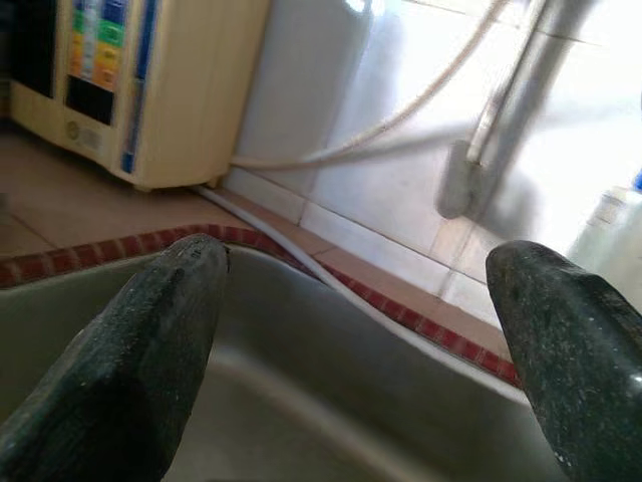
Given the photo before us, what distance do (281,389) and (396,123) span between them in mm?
310

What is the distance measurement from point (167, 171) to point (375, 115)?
0.763 ft

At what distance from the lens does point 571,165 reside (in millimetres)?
374

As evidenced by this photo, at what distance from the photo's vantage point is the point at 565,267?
0.08 meters

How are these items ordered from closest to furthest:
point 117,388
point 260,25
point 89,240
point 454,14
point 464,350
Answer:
point 117,388 < point 89,240 < point 464,350 < point 454,14 < point 260,25

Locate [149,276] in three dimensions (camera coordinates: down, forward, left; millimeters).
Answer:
(8, 74, 31)

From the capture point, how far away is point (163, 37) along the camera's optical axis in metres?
0.35

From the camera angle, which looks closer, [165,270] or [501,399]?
[165,270]

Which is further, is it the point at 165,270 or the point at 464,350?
the point at 464,350

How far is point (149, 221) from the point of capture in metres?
0.38

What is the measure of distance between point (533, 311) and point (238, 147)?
49.1 cm

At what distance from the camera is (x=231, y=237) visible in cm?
43.1

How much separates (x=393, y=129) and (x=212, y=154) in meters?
0.21

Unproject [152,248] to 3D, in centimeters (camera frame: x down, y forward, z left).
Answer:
(1.3, 35.7, 14.9)

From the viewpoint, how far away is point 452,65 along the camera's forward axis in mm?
338

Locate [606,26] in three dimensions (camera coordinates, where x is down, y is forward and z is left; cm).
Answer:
(-18.1, 35.0, -25.2)

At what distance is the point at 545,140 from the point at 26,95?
537 mm

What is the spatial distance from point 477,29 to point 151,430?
1.106ft

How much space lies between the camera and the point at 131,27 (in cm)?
35.8

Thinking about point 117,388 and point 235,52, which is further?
point 235,52

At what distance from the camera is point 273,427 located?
0.41 meters

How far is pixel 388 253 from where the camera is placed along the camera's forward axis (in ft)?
1.52

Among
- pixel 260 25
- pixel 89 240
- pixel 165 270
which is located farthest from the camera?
pixel 260 25
